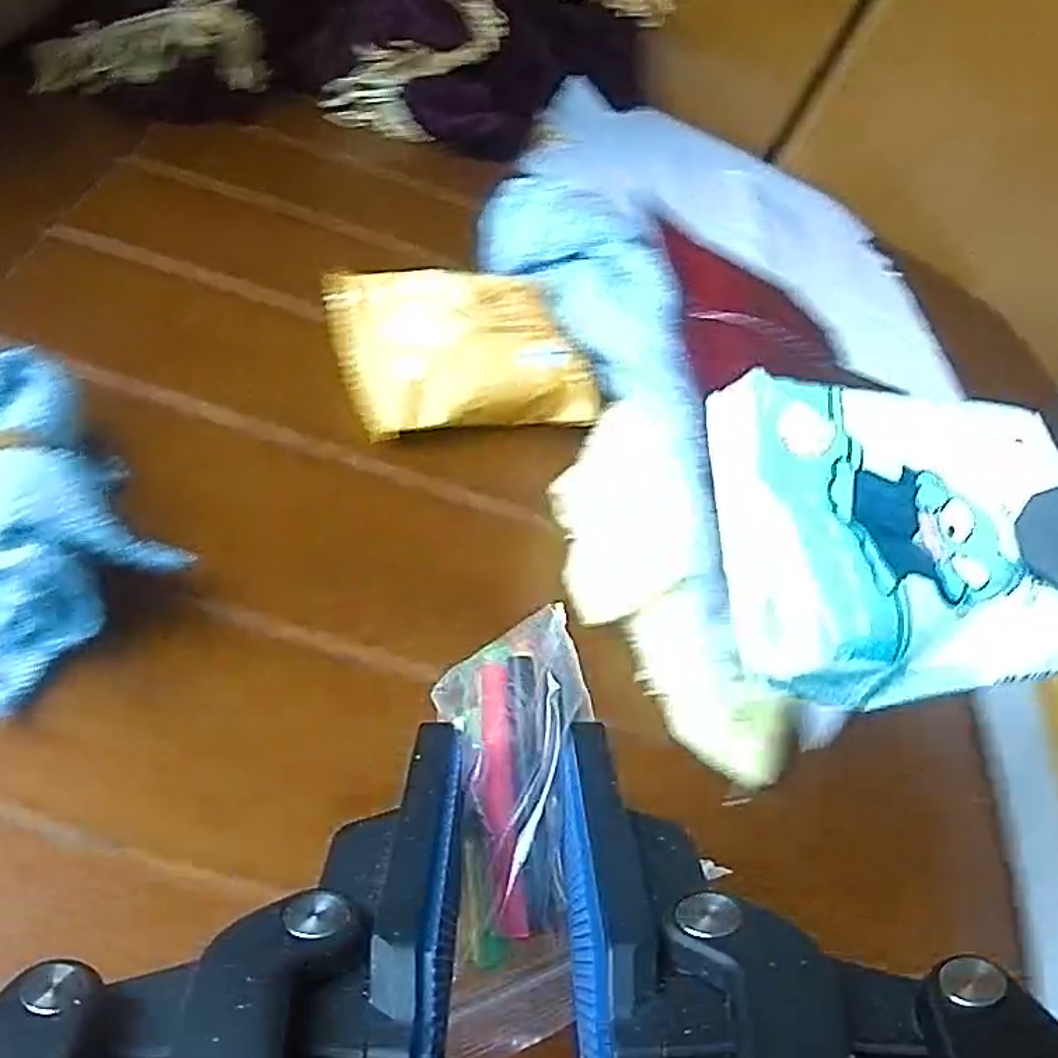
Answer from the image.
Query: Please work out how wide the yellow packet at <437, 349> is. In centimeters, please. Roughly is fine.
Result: 7 centimeters
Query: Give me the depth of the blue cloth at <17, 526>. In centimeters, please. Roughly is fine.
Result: 15 centimeters
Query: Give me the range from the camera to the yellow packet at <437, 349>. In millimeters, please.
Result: 254 millimeters
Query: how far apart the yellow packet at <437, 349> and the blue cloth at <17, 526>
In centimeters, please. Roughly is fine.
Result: 14 centimeters
